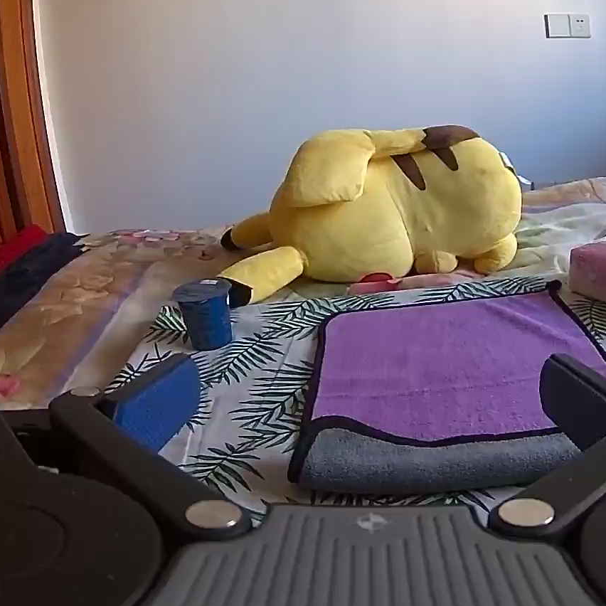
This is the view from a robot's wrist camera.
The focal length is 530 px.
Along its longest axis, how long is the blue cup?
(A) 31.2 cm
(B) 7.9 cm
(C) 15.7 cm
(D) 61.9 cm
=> B
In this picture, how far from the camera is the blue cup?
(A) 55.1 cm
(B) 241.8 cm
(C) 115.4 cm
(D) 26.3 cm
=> A
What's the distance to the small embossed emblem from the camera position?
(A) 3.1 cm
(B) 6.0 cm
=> B
